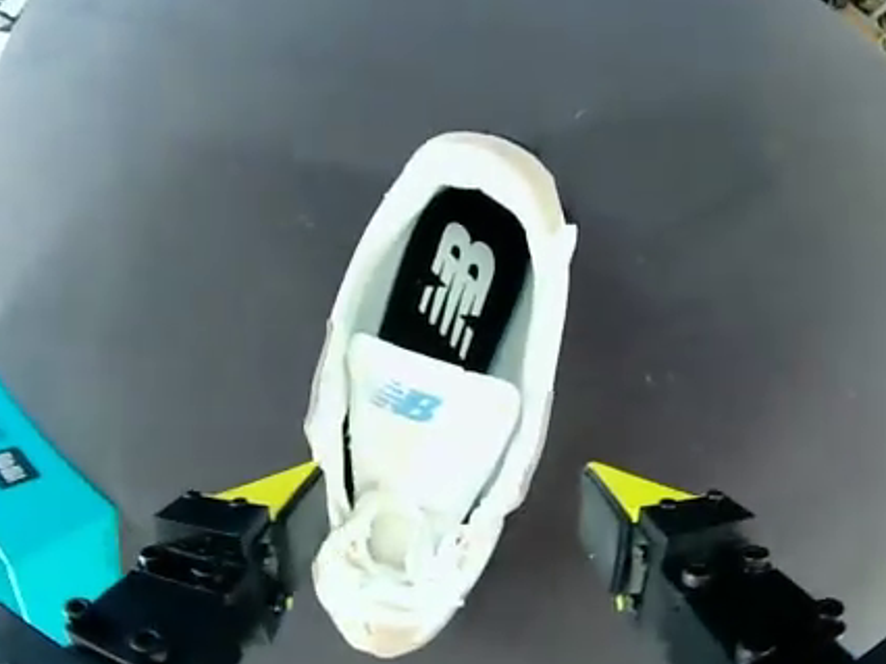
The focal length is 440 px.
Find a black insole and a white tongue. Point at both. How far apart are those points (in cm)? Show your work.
Black insole: pixel (462, 275), depth ≈ 20.5 cm
White tongue: pixel (429, 421), depth ≈ 15.3 cm
Gap across the image ≈ 5.6 cm
Depth gap = 20.5 - 15.3 = 5.2 cm
Distance = sqrt(gap across the image^2 + depth gap^2) = sqrt(5.6^2 + 5.2^2) = 7.6 cm
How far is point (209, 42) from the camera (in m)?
0.271
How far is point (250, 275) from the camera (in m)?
0.263
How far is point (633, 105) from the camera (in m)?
0.238
